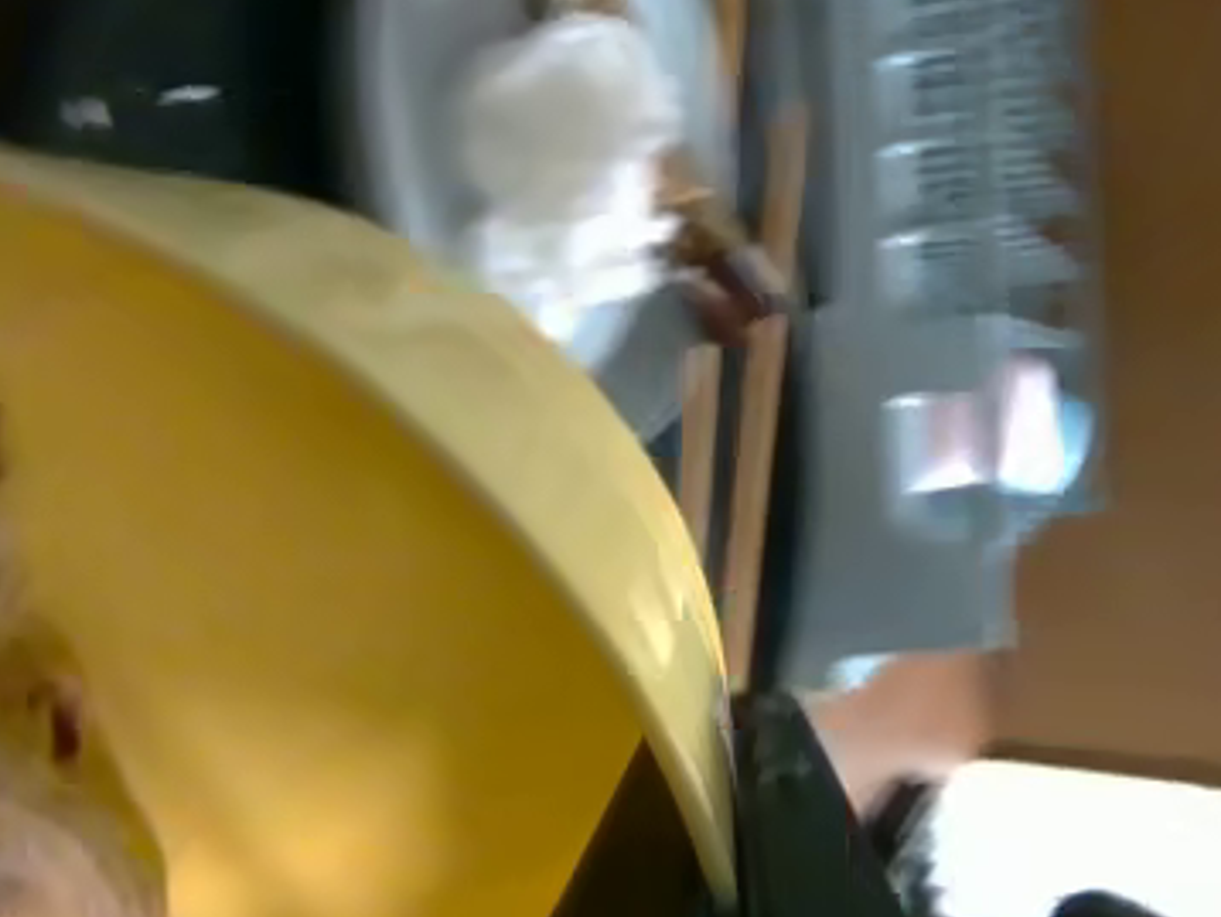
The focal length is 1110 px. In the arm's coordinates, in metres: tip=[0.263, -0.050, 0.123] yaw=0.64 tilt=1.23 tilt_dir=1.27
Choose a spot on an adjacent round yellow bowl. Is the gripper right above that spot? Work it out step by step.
Adjacent round yellow bowl: at (352, 550)
Spot straight below the gripper: (1, 675)
Gap right in the image ≈ 0.015 m
Gap up in the image ≈ 0.015 m
Image right, in the arm's axes = (cos(yaw), sin(yaw)) = (cos(0.64), sin(0.64)) = (0.802, 0.597)
Image up, in the arm's axes = (-sin(yaw), cos(yaw)) = (-0.597, 0.802)
Move = gap right · image right + gap up · image up = 0.015 · (0.802, 0.597) + 0.015 · (-0.597, 0.802) = (0.003, 0.021) m
Target = tip + move = (0.263, -0.050) + (0.003, 0.021) = (0.266, -0.029) m
Length of the move = √(0.003² + 0.021²) = 0.021 m
Lined up (within 0.02 m)? 0.021 ≥ 0.02, so no
